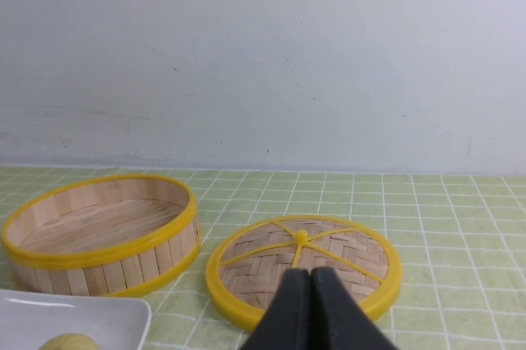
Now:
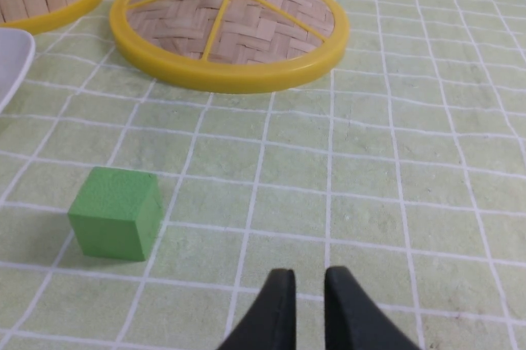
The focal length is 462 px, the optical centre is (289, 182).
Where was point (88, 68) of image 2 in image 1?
[189, 324]
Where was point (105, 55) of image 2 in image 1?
[202, 309]
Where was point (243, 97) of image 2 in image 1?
hidden
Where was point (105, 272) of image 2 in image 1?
out of view
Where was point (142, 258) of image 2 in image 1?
out of view
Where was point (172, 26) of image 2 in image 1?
[255, 282]
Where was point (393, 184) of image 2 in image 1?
out of view
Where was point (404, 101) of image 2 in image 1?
[461, 337]
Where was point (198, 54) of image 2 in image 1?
hidden
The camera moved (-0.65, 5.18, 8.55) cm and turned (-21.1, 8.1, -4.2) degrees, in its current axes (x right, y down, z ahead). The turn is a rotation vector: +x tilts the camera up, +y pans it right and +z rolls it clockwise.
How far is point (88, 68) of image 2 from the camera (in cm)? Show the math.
Match in image 1: (189, 324)
Lens distortion: small
Without the rotation = (189, 324) rotated by (21.1, -8.1, 4.2) degrees = (119, 142)
Disparity in y = 142 − 68 = 74 px
Pixels from centre = 142 − 182 = -40 px
Depth = (focal length × move down − pixels from centre × move ahead) / disparity = (462 × 5.18 − (-40) × 8.55) / 74 = (2393.16 − (-342)) / 74 = 2735.16 / 74 = 37.0 cm
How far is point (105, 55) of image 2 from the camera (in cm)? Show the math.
Match in image 1: (202, 309)
Lens distortion: small
Without the rotation = (202, 309) rotated by (21.1, -8.1, 4.2) degrees = (132, 128)
Disparity in y = 128 − 55 = 73 px
Pixels from centre = 128 − 182 = -54 px
Depth = (focal length × move down − pixels from centre × move ahead) / disparity = (462 × 5.18 − (-54) × 8.55) / 73 = (2393.16 − (-461.7)) / 73 = 2854.86 / 73 = 39.1 cm
